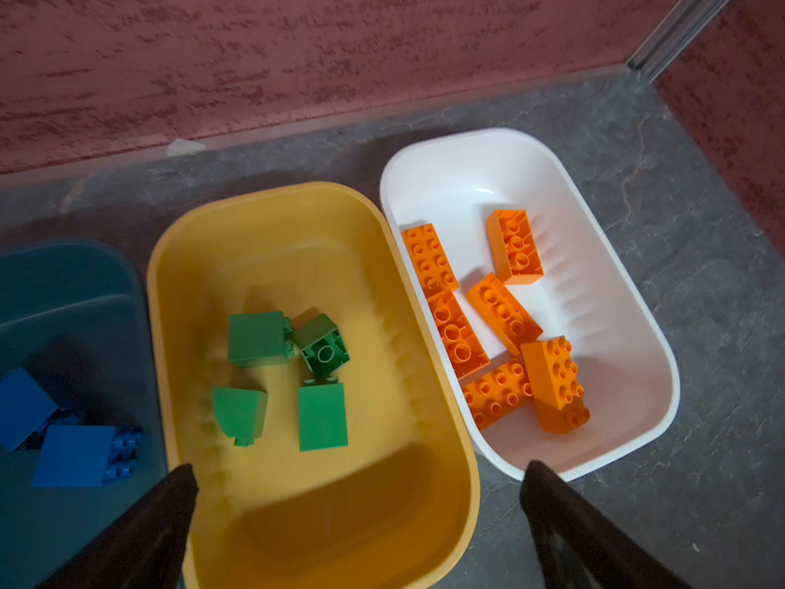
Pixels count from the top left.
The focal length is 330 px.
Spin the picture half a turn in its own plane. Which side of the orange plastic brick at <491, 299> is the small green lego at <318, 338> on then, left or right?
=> Right
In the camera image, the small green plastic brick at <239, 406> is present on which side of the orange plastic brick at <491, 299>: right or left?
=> Left
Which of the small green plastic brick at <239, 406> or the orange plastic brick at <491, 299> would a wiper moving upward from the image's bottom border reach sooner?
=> The small green plastic brick
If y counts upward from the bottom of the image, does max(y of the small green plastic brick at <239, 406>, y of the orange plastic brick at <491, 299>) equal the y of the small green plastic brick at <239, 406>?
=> No
